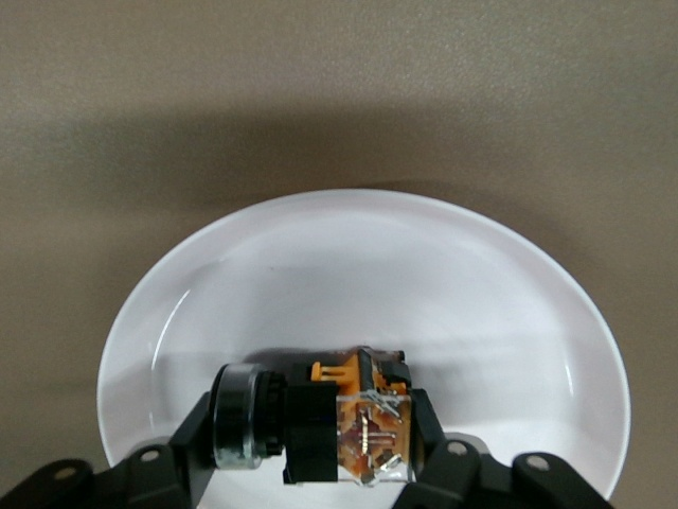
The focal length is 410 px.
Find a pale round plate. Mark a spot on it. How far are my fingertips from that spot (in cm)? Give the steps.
Where the fingertips would meet: at (314, 405), depth: about 16.4 cm
Pale round plate: at (512, 352), depth: about 15.2 cm
Ahead = object depth - fingertip depth = 15.2 - 16.4 = -1.2 cm
Right of the fingertips: about 7.4 cm
Down from the fingertips: about -2.4 cm
Total distance = sqrt(ahead^2 + right^2 + down^2) = sqrt((-1.2)^2 + 7.4^2 + (-2.4)^2) = 7.9 cm
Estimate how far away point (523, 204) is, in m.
0.138
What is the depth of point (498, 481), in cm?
10.3
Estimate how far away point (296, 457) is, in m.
0.134
